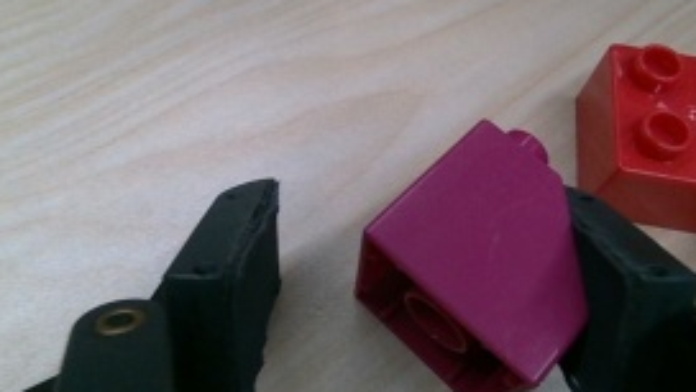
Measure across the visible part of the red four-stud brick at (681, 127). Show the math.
Real span ≈ 3.5 cm
Opposite edges: (681, 55), (681, 229)
Span in the image = 229 − 55 = 174 px
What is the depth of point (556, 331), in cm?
7.3
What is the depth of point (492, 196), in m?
0.081
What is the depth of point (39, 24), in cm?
13.9
